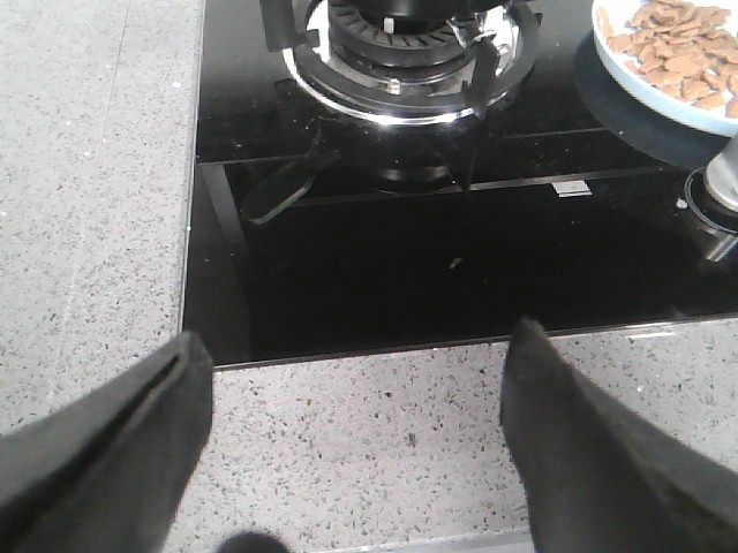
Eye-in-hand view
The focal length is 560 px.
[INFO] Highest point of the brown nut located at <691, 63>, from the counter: 0.6 inches.
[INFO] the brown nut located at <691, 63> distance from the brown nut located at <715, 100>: 1.3 inches.
